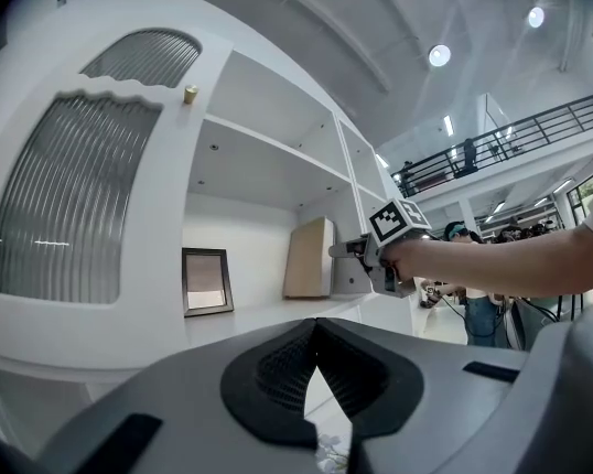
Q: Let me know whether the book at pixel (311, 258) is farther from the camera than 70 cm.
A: nope
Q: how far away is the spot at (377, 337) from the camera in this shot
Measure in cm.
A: 7.3
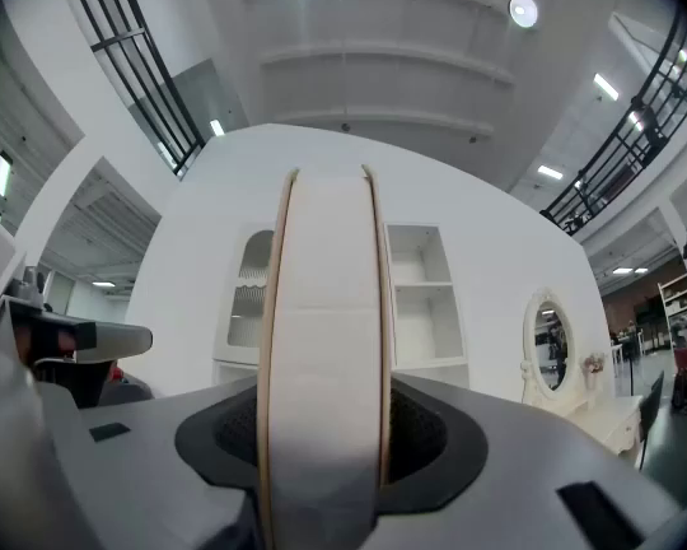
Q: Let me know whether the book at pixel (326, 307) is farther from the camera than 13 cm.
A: nope
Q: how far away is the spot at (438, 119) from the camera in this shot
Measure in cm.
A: 260.9
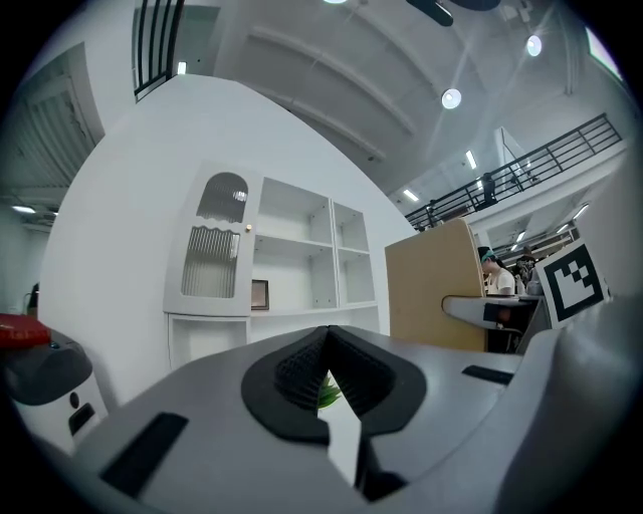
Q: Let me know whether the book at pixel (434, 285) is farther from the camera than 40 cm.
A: nope
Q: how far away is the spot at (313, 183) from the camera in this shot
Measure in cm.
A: 119.9
